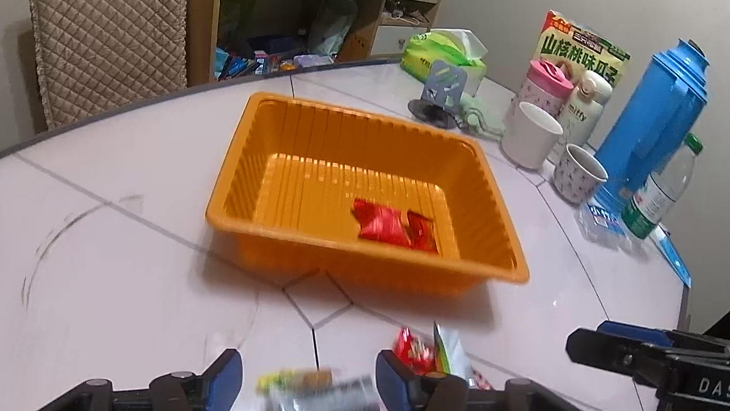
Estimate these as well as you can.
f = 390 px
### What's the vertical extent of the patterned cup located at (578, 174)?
0.071 m

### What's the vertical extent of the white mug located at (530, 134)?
0.086 m

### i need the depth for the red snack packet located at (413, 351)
0.295 m

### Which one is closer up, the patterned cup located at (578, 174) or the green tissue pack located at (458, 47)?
The patterned cup

